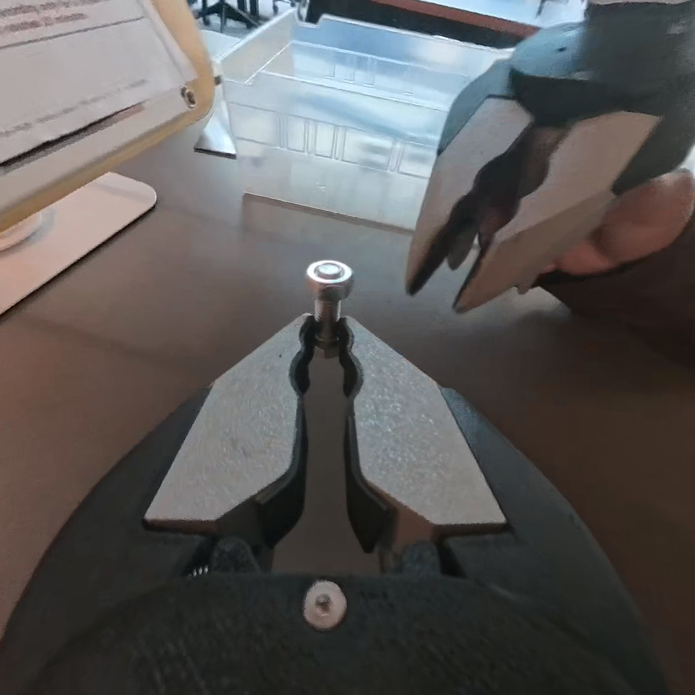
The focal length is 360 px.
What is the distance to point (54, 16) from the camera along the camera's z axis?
0.184m

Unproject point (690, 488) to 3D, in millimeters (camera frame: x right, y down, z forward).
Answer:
(197, 82, 220)

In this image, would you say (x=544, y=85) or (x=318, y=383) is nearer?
(x=544, y=85)

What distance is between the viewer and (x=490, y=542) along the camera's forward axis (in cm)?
6.2

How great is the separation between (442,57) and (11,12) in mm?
376

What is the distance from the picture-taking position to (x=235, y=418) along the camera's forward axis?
8.4 centimetres

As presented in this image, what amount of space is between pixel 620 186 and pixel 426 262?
0.066 metres

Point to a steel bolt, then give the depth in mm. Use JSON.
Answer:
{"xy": [325, 314], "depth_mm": 135}

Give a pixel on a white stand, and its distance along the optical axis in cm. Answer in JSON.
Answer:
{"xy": [68, 241], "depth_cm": 26.0}

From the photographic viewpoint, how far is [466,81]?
0.408 meters

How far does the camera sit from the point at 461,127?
0.164 metres

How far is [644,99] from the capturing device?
14.6cm

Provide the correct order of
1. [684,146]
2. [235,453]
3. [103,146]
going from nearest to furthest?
[235,453]
[684,146]
[103,146]

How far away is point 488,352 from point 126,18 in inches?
12.50

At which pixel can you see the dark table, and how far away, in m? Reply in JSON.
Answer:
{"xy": [130, 389], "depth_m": 0.199}

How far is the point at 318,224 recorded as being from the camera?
0.329 meters

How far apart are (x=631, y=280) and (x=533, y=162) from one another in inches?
5.52

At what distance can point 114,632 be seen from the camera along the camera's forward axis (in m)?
0.045

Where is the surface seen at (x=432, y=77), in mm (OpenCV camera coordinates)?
(91, -295, 409)

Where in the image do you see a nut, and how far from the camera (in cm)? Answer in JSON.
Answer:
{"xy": [328, 279], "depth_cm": 12.8}

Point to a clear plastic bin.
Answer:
[340,118]

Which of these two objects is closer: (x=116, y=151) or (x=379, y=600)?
(x=379, y=600)
